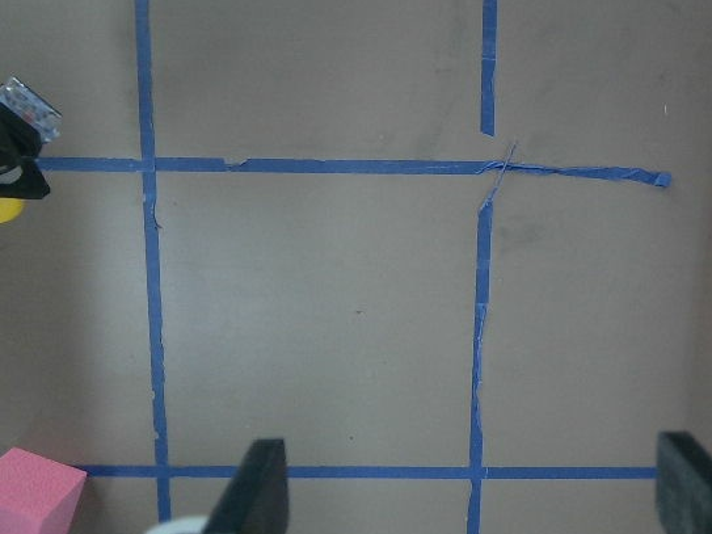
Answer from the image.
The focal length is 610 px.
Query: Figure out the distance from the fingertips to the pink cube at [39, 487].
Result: 0.418 metres.
